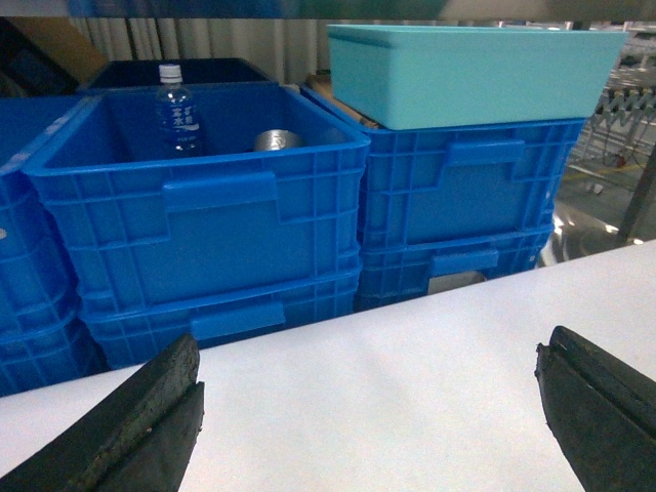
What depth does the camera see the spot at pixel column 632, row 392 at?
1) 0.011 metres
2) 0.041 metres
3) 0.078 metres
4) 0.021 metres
3)
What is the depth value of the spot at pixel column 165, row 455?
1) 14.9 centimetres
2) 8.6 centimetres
2)
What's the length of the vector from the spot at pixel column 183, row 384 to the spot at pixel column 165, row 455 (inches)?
0.6 inches
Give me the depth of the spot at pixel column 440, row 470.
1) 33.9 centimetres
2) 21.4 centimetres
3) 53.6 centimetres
1)
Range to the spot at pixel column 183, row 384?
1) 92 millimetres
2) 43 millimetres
1)
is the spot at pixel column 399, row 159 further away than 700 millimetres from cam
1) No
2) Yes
1)
